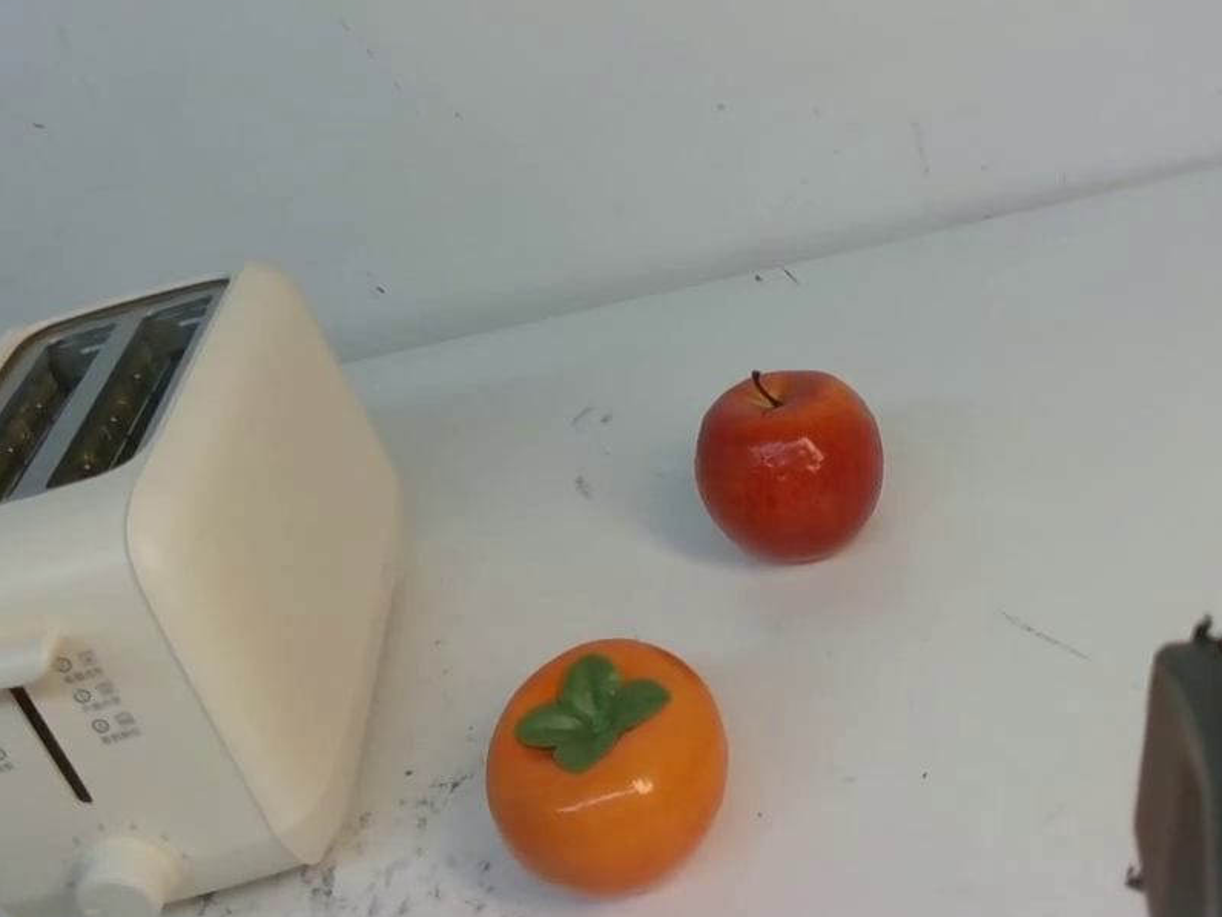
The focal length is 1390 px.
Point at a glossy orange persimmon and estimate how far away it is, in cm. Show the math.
Pixel: (607, 767)
Endpoints: (495, 729), (720, 805)
Span in the image = √((720 - 495)² + (805 - 729)²) = 237 px
True span ≈ 8.1 cm
Depth = focal length · true span / span in the image = 1390 · 8.1 / 237 = 47.5 cm
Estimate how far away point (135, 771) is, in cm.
45.8
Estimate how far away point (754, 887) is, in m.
0.460
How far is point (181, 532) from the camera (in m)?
0.441
